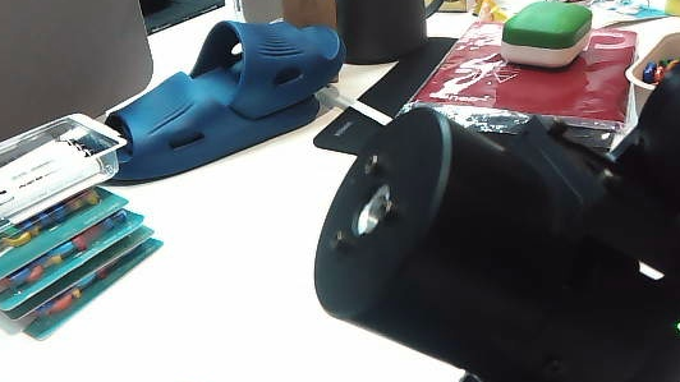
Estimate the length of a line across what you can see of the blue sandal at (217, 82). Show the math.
Actual size ≈ 13.0 cm
Opposite edges: (203, 44), (243, 147)
Size in the image = √((243 − 203)² + (147 − 44)²) = 110 px
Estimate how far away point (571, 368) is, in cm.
14.4
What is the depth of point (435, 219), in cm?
12.7
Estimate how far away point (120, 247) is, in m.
0.49
